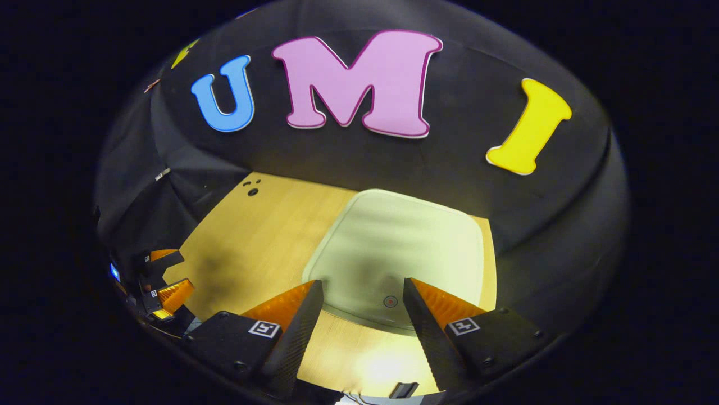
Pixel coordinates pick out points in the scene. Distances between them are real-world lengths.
Estimate the distance that separates point (209, 261) and point (245, 181).
Answer:
Roughly 48.7cm
Estimate the distance that separates point (246, 196) and point (415, 106).
Answer:
Roughly 73.2cm
Estimate the distance that separates point (281, 125) and point (399, 341).
Answer:
Roughly 68.9cm
What is the depth value of point (415, 106)?
Answer:
Roughly 28.9cm
Point (314, 310) and point (209, 261): which is further from the camera?
Answer:
Point (209, 261)
